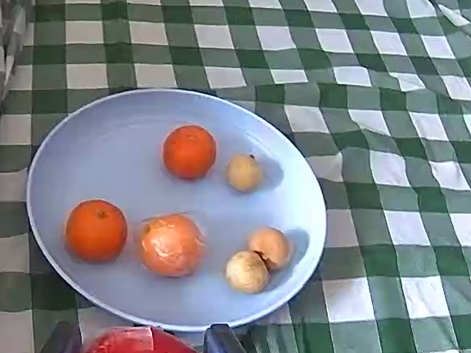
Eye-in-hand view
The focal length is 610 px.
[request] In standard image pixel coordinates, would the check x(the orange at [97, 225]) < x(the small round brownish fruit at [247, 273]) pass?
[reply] Yes
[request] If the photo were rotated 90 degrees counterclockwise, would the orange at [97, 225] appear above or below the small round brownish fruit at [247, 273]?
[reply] Below
